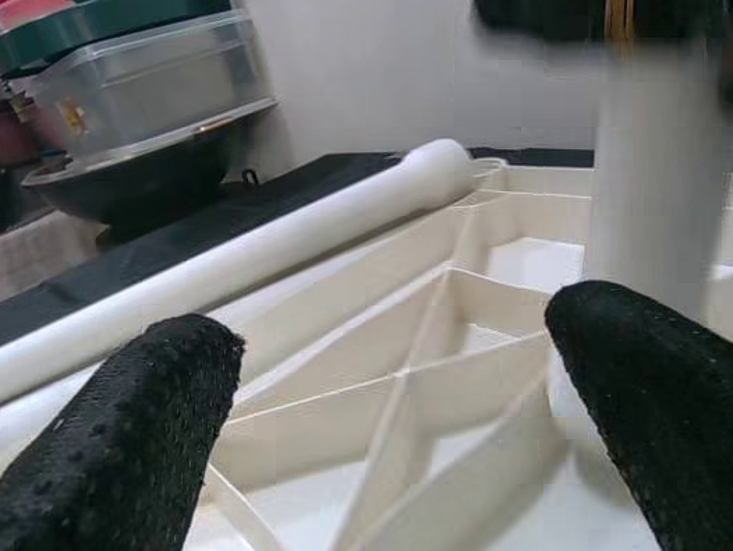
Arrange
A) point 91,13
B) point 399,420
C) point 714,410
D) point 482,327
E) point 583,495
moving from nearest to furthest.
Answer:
point 714,410, point 583,495, point 399,420, point 482,327, point 91,13

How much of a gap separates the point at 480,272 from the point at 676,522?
0.926 ft

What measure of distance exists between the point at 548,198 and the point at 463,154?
0.08 m

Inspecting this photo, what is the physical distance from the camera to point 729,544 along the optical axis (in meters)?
0.06

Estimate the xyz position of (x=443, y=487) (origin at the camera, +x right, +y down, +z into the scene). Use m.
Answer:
(0.025, 0.068, 0.178)

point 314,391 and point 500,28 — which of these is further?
point 314,391

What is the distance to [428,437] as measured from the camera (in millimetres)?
217

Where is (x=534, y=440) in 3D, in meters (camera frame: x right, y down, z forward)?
(0.059, 0.058, 0.194)

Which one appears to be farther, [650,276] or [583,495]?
[583,495]

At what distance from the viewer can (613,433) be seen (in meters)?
0.09

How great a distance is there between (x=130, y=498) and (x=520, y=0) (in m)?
0.13

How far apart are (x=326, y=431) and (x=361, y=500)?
4.8 centimetres

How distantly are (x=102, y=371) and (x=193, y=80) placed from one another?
80.3cm

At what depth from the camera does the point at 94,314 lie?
0.32 meters

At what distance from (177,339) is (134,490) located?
0.03 m

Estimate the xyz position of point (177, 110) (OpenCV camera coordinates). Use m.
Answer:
(-0.266, -0.230, 0.786)

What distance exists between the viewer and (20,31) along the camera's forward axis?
0.73 metres

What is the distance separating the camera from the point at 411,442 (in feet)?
0.70

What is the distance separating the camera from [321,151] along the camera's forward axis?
86.4cm

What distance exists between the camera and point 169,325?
87mm

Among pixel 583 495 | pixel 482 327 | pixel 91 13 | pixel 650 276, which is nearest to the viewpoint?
pixel 650 276

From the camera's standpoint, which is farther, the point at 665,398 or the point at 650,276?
the point at 650,276

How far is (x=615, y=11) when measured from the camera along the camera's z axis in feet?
0.37
